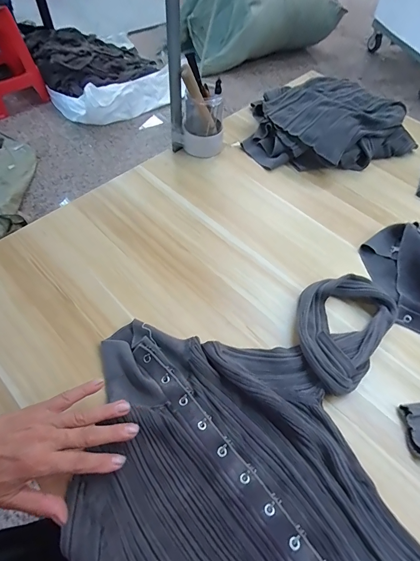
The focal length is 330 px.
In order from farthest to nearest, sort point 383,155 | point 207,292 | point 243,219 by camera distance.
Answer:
point 383,155, point 243,219, point 207,292

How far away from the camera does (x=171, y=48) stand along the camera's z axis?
53.4cm

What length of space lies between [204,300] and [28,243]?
0.944ft

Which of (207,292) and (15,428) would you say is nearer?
(15,428)

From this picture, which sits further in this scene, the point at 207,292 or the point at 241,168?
the point at 241,168

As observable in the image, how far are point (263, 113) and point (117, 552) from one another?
2.437 feet

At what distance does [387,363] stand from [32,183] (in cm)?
170.3

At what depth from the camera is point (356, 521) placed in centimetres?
34.4

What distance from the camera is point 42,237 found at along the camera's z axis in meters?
0.516

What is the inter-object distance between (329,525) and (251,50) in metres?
2.685

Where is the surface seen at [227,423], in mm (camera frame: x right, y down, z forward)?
(20, 170, 391)

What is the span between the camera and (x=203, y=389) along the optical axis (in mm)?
408

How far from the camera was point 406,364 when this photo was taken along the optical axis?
44.2 cm

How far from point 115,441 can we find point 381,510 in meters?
0.290

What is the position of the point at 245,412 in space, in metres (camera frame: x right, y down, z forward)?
(0.043, 0.160, 0.400)

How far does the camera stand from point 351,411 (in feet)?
1.340

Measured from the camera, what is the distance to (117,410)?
361 millimetres

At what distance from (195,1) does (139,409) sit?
110.30 inches

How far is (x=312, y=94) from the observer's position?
67.6 cm

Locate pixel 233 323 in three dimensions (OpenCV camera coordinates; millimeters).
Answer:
(34, 62, 468)

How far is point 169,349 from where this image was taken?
0.432 metres

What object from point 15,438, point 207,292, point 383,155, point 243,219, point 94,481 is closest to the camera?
point 15,438

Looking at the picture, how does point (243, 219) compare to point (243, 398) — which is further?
point (243, 219)
